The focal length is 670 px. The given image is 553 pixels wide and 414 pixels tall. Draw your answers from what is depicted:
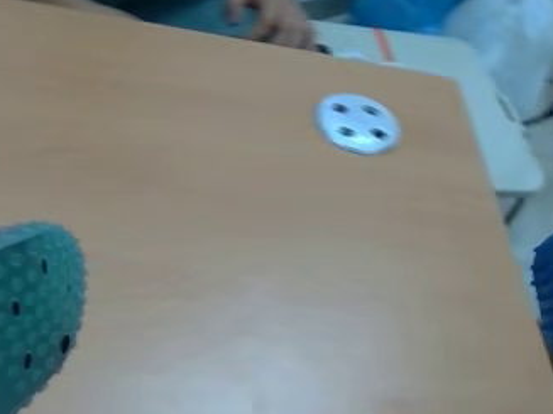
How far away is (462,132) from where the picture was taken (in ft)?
2.038

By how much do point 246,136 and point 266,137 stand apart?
0.017m

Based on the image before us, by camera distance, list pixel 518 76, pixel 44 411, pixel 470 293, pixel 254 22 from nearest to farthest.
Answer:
pixel 44 411 → pixel 470 293 → pixel 254 22 → pixel 518 76

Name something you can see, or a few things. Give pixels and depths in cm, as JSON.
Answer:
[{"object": "disc", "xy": [355, 122], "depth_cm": 59.4}]

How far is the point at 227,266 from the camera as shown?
462 mm

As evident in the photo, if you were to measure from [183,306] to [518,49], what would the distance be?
164.0 cm

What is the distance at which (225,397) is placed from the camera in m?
0.397

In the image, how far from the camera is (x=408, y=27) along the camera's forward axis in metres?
1.888

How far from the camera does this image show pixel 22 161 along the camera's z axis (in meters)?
0.488

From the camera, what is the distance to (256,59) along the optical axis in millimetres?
626

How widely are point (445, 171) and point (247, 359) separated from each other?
264 mm

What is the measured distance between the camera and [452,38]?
1.945m

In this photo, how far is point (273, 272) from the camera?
18.36 inches

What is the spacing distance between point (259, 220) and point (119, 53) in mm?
207

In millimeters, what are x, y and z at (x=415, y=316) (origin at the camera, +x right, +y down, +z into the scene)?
(99, 79, 464)

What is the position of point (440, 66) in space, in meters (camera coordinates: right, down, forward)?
(0.413, -0.354, 1.642)

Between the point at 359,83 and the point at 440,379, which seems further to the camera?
the point at 359,83

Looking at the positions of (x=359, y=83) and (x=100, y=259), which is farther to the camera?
(x=359, y=83)
